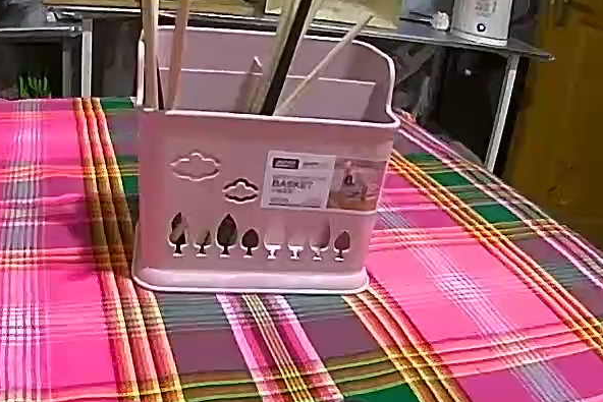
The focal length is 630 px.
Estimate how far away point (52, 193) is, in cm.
46.7
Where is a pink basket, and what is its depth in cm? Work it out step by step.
Position in the image: (249, 204)
Edges: (139, 157), (386, 167)
Size in pixels = √((386 − 139)² + (167 − 157)²) = 247 px
Real size ≈ 13.8 cm
Depth = focal length × real size / size in pixels = 630 × 13.8 / 247 = 35.2 cm
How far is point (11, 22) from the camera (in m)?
1.169
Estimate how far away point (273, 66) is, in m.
0.338
